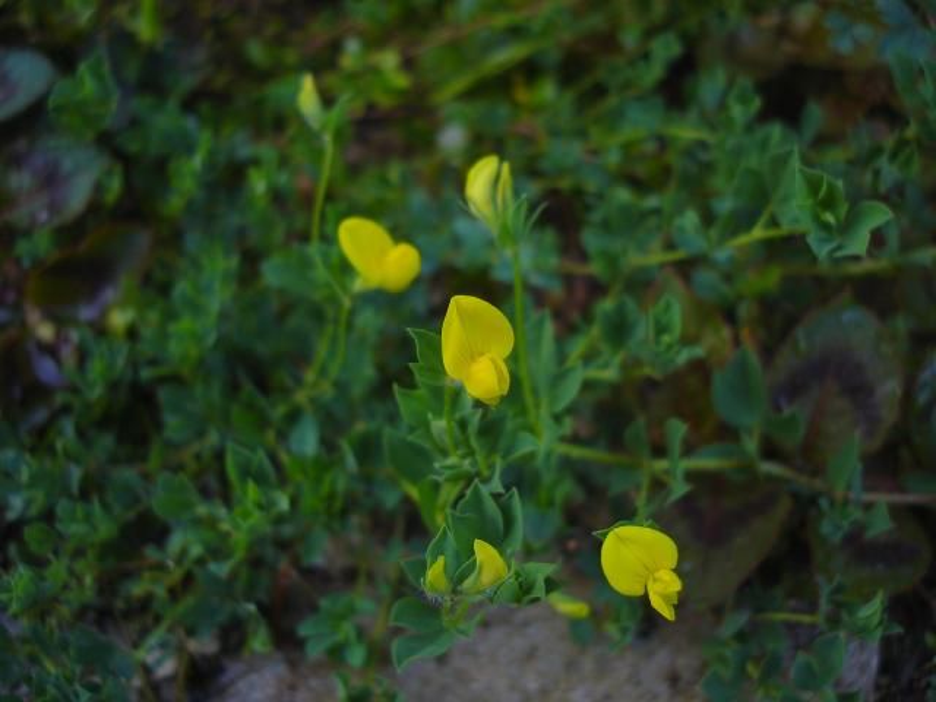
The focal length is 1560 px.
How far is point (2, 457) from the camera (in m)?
0.239
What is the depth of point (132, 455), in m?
0.261
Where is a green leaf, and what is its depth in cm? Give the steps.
Pixel: (838, 379)
Endpoints: (824, 467), (840, 303)
Span in the image = √((840 - 824)² + (467 - 303)²) = 165 px
Actual span ≈ 2.5 cm
Distance from the camera = focal length × actual span / span in the image = 1560 × 2.5 / 165 = 23.6 cm
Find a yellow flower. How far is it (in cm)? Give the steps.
Pixel: (477, 347)
Endpoints: (464, 296), (492, 404)
Span in the image = √((492 - 464)² + (404 - 296)²) = 112 px
Actual span ≈ 1.4 cm
Distance from the camera = focal length × actual span / span in the image = 1560 × 1.4 / 112 = 19.5 cm
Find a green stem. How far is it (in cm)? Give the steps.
Pixel: (522, 340)
Endpoints: (514, 244), (537, 435)
Span in the image = √((537 - 514)² + (435 - 244)²) = 192 px
Actual span ≈ 2.6 cm
Distance from the camera = focal length × actual span / span in the image = 1560 × 2.6 / 192 = 21.1 cm
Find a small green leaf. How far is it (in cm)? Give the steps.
Pixel: (85, 98)
Endpoints: (72, 133), (103, 51)
Span in the image = √((103 - 72)² + (133 - 51)²) = 88 px
Actual span ≈ 1.4 cm
Distance from the camera = focal length × actual span / span in the image = 1560 × 1.4 / 88 = 24.8 cm
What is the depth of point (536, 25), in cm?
30.1
